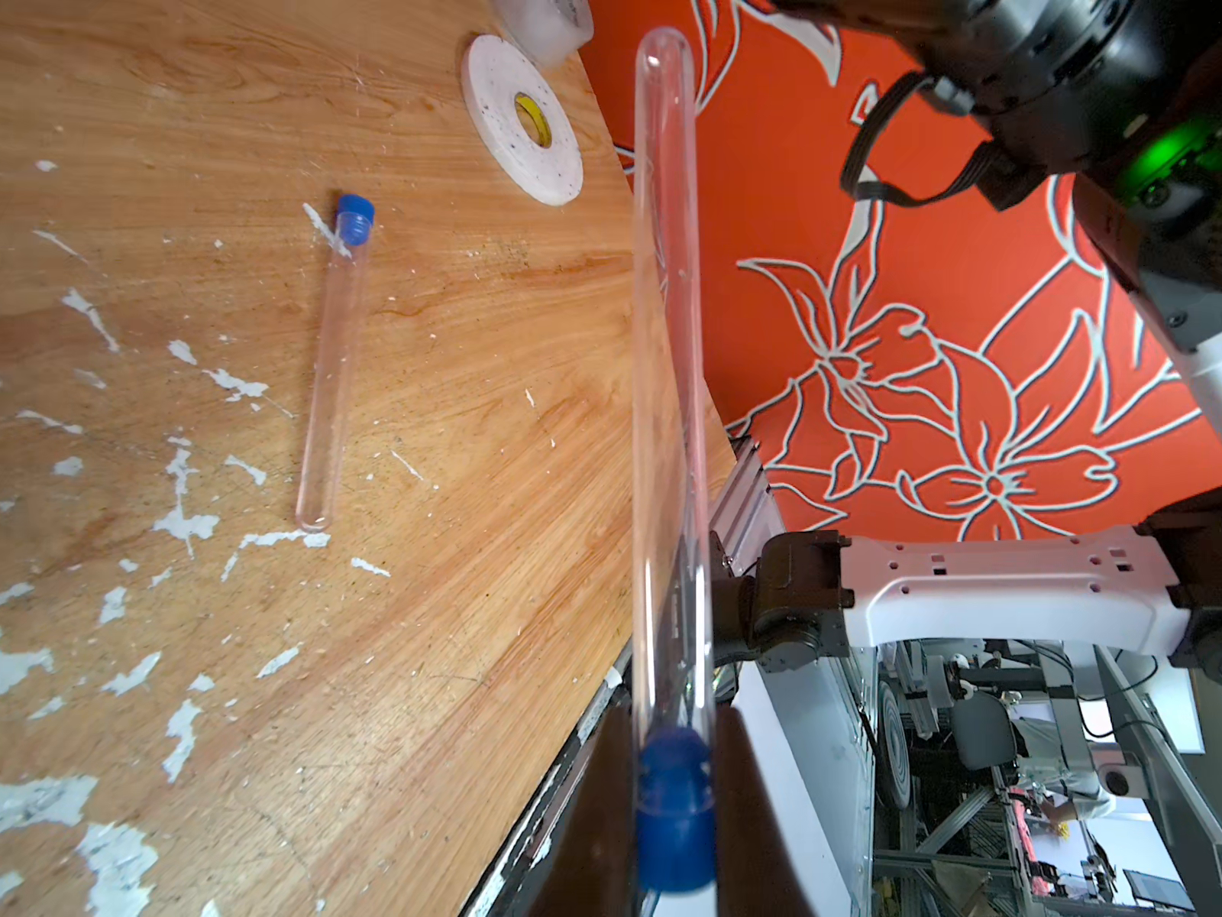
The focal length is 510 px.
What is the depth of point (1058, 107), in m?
0.161
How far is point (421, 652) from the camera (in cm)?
24.9
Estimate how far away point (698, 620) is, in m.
0.096
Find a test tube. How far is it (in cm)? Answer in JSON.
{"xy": [356, 212], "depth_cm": 26.0}
